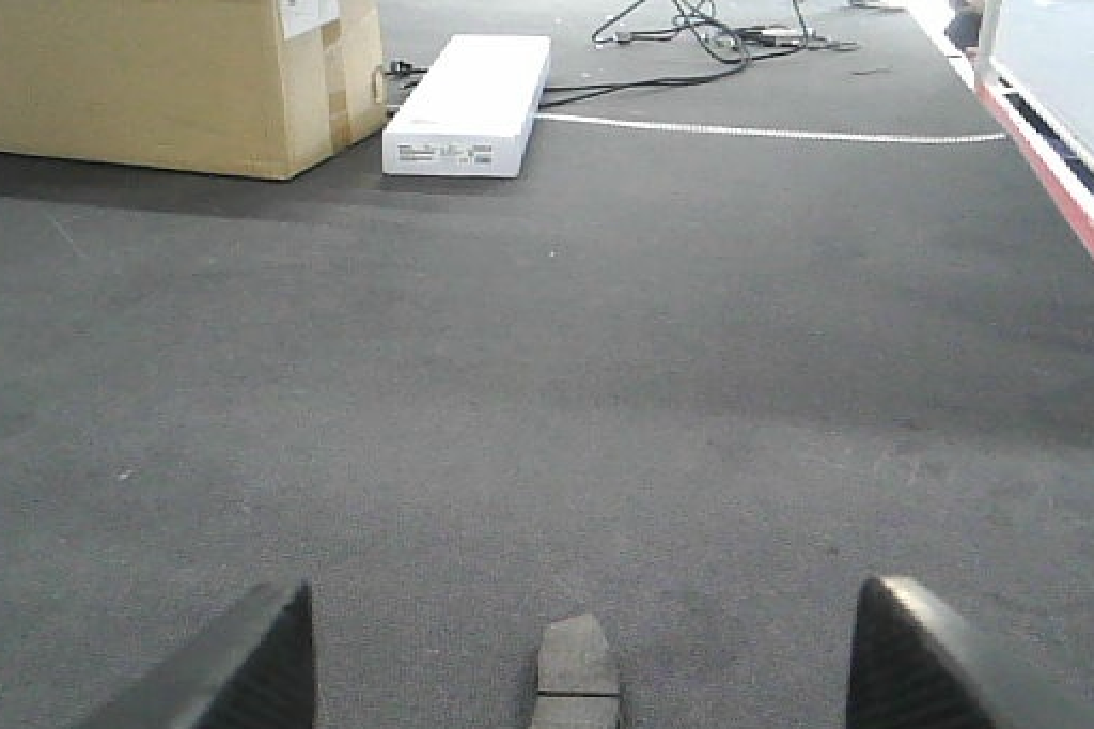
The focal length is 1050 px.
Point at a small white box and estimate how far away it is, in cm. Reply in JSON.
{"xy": [464, 122], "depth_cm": 111.6}
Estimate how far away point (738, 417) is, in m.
0.653
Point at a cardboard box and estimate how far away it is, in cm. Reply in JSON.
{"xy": [161, 41], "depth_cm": 102.6}
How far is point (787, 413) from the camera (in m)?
0.660
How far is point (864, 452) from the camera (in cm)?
61.9
